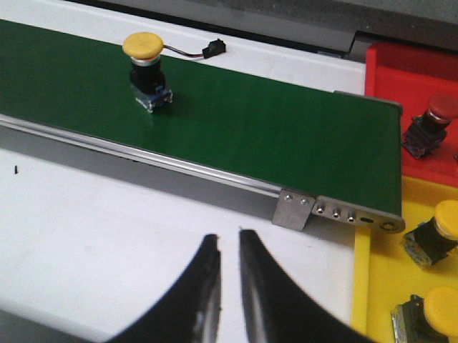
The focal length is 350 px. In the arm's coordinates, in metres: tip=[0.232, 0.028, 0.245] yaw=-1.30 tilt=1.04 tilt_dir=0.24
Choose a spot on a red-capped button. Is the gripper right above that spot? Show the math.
Red-capped button: at (442, 105)
Spot straight below the gripper: below the picture
Error right in the picture ≈ 0.244 m
Error up in the picture ≈ 0.250 m
Picture right, in the arm's axes = (cos(yaw), sin(yaw)) = (cos(-1.30), sin(-1.30)) = (0.267, -0.964)
Picture up, in the arm's axes = (-sin(yaw), cos(yaw)) = (0.964, 0.267)
Move = error right · picture right + error up · picture up = 0.244 · (0.267, -0.964) + 0.250 · (0.964, 0.267) = (0.306, -0.168) m
Goal = tip + move = (0.232, 0.028) + (0.306, -0.168) = (0.538, -0.140) m
Distance to move = √(0.306² + (-0.168)²) = 0.349 m
Lined up (within 0.02 m)? 0.349 ≥ 0.02, so no
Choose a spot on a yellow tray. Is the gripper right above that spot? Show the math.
Yellow tray: at (388, 276)
Spot straight below the gripper: below the picture
Error right in the picture ≈ 0.166 m
Error up in the picture ≈ 0.086 m
Picture right, in the arm's axes = (cos(yaw), sin(yaw)) = (cos(-1.30), sin(-1.30)) = (0.267, -0.964)
Picture up, in the arm's axes = (-sin(yaw), cos(yaw)) = (0.964, 0.267)
Move = error right · picture right + error up · picture up = 0.166 · (0.267, -0.964) + 0.086 · (0.964, 0.267) = (0.127, -0.137) m
Goal = tip + move = (0.232, 0.028) + (0.127, -0.137) = (0.359, -0.109) m
Distance to move = √(0.127² + (-0.137)²) = 0.187 m
Lined up (within 0.02 m)? 0.187 ≥ 0.02, so no
